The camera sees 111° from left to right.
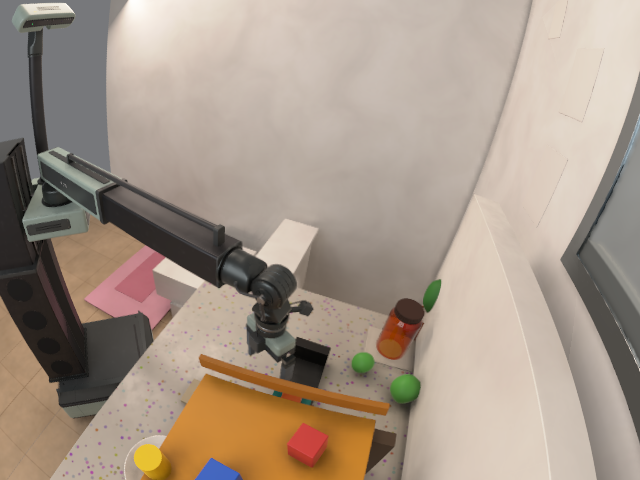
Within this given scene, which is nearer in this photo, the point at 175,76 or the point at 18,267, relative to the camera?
the point at 18,267

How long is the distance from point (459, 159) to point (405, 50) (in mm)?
639

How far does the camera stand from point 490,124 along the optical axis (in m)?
1.48

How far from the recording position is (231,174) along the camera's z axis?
2035 millimetres

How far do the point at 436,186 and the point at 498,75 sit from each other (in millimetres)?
704

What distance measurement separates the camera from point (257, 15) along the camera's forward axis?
148.8cm

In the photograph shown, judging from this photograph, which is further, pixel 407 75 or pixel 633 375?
pixel 407 75

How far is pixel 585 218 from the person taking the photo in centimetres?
60.6

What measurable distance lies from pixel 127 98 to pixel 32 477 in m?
2.41

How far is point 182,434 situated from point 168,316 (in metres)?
1.65

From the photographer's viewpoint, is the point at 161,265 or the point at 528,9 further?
the point at 161,265

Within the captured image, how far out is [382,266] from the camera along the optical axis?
2.08 m

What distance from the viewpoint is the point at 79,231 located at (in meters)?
0.88

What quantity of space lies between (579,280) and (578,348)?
0.15 meters

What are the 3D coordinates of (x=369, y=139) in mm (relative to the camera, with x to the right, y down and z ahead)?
(267, -542, 1706)

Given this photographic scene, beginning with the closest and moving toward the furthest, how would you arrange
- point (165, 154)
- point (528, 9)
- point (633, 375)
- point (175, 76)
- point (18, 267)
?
point (633, 375) < point (18, 267) < point (528, 9) < point (175, 76) < point (165, 154)

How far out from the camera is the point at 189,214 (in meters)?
0.61

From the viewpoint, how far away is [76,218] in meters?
0.86

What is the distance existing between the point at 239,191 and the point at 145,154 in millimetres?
822

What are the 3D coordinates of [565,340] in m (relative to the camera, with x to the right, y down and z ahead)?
(0.561, 0.229, 0.582)

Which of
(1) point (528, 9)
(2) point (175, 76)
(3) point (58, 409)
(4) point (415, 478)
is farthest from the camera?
(2) point (175, 76)

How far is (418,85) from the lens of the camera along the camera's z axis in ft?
4.89

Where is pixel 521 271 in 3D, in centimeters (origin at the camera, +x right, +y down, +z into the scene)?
(38.1, 6.0, 54.1)
